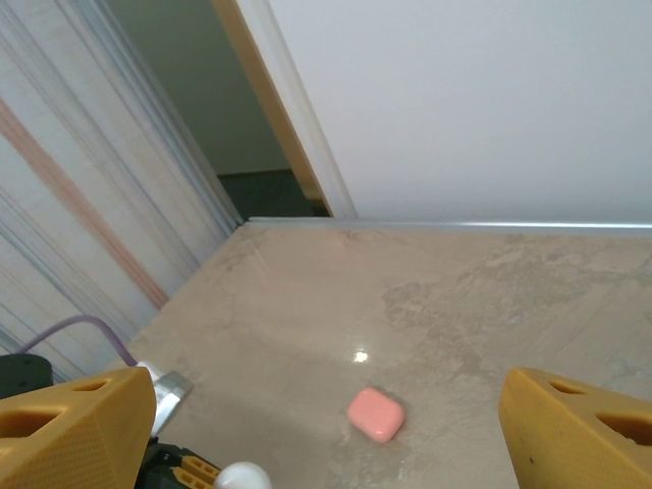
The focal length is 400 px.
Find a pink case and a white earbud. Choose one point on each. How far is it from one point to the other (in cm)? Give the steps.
Pink case: at (377, 415), depth ≈ 42.0 cm
White earbud: at (240, 474), depth ≈ 31.6 cm
Difference in the image plane ≈ 12.2 cm
Depth difference = 42.0 - 31.6 = 10.4 cm
Distance = √(difference in the image plane² + depth difference²) = √(12.2² + 10.4²) = 16.0 cm
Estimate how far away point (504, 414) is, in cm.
9.3
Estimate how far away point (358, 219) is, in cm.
77.2
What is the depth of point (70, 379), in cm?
71.8
